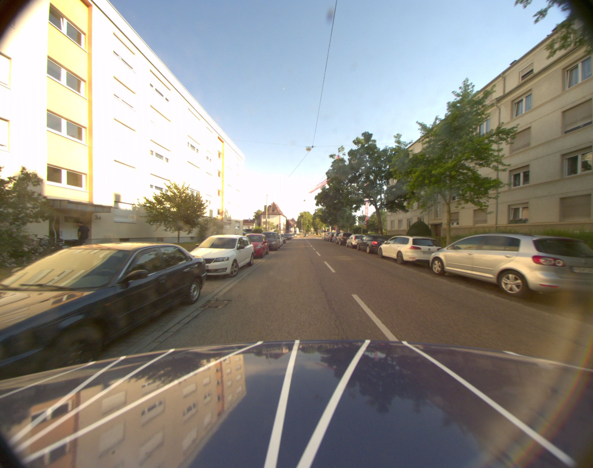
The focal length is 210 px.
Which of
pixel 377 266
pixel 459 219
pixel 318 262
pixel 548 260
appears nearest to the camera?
pixel 548 260

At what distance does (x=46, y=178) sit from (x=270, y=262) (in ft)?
38.8

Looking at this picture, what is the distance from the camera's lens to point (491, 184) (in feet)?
40.7

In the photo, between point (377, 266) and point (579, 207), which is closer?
point (377, 266)

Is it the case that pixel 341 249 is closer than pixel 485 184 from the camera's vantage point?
No

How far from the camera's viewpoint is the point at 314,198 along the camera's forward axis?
1206 inches

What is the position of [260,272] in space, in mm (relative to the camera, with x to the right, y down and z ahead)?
(-1628, 1554, 9025)

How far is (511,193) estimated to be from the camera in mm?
17940

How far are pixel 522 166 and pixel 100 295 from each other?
26.6 m

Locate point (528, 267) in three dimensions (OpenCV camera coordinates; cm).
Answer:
(525, 72, 474)

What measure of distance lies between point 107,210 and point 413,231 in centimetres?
2681

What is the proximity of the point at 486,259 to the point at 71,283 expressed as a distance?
9167 millimetres

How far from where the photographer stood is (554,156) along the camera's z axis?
14929mm

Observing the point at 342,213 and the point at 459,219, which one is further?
the point at 342,213

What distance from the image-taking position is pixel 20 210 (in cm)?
826

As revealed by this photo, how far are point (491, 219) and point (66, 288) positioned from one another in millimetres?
27663

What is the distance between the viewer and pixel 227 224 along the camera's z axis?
29430mm

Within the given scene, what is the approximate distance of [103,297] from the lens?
8.44ft

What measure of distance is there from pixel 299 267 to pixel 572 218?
19164mm

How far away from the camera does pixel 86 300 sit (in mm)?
2546

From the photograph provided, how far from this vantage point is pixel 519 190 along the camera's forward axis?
56.5ft

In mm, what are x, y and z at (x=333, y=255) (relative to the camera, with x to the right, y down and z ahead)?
(2359, 1290, 13765)

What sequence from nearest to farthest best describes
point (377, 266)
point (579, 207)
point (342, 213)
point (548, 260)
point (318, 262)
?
point (548, 260)
point (377, 266)
point (318, 262)
point (579, 207)
point (342, 213)
